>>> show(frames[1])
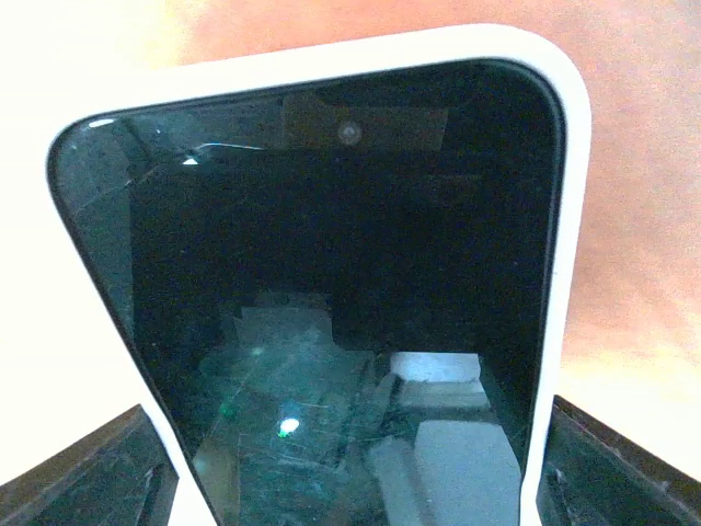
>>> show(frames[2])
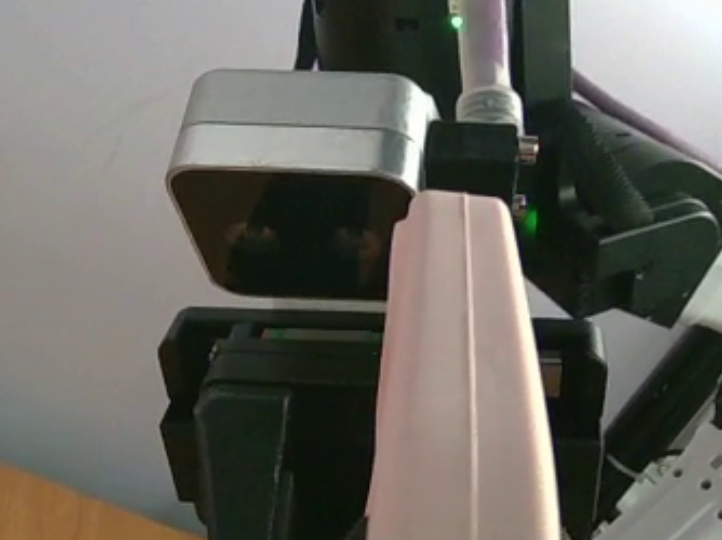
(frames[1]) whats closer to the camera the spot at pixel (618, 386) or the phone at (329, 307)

the phone at (329, 307)

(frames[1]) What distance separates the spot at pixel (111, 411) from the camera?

115 mm

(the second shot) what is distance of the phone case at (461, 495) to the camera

64 mm

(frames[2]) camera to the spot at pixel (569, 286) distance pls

284 mm

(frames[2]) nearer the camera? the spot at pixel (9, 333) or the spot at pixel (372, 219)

the spot at pixel (372, 219)

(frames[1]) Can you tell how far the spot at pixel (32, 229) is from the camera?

97 mm

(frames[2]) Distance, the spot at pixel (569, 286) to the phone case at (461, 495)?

229 mm

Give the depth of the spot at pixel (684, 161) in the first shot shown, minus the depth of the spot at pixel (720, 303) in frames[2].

-253 mm

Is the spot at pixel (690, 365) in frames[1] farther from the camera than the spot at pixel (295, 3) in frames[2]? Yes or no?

no

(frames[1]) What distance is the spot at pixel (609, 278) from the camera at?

99 mm

